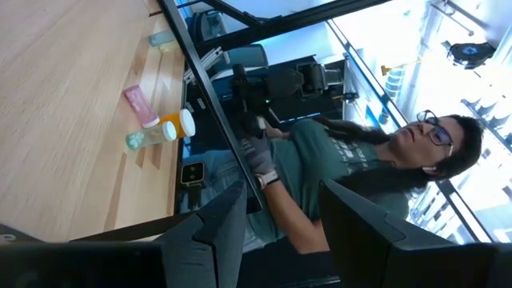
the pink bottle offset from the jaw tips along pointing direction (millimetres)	301
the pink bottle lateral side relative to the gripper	left
